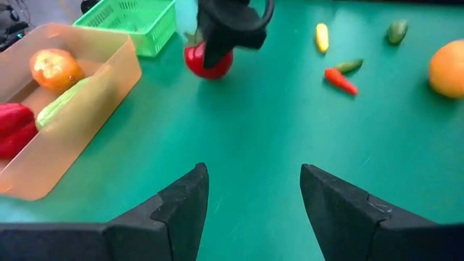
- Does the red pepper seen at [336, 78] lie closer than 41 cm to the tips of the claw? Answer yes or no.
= Yes
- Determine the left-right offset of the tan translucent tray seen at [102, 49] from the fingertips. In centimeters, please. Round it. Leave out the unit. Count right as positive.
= -23
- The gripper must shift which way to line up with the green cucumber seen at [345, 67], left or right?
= right
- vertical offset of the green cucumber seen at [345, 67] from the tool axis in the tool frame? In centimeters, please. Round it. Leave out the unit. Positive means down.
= -3
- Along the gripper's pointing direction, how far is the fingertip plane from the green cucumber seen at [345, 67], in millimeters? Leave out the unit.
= 252
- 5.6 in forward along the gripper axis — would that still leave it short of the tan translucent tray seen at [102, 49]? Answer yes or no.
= Yes
